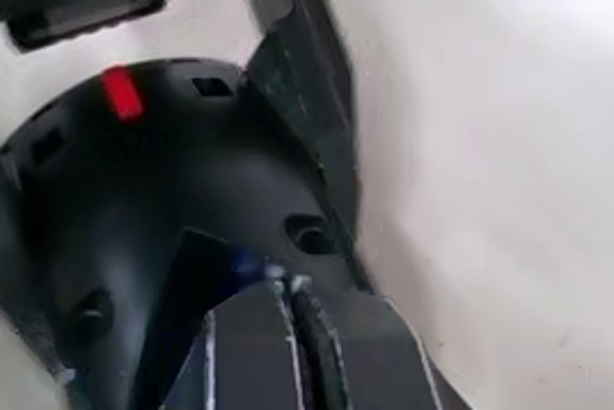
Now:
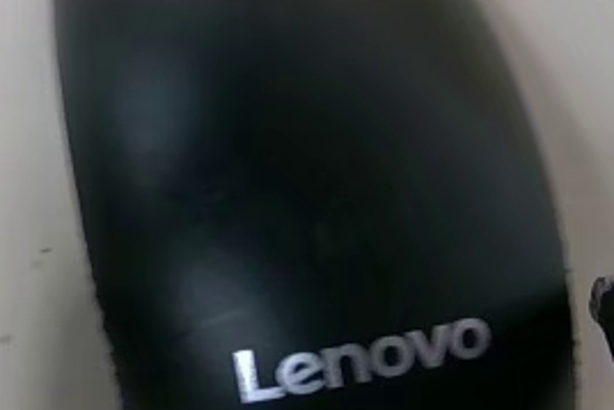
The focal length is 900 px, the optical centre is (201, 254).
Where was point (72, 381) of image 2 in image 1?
out of view
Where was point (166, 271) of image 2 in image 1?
out of view
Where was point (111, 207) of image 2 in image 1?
out of view
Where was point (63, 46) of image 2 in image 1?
out of view
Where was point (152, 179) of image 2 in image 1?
out of view
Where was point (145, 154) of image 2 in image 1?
out of view
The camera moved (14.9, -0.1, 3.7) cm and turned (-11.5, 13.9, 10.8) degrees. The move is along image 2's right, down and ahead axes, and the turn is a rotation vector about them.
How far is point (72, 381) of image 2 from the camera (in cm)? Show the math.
Same point in image 1: out of view, so can't triangulate
Depth by eye ≈ 11.6 cm
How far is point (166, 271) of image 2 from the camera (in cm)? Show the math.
Same point in image 1: out of view, so can't triangulate
Depth by eye ≈ 10.0 cm
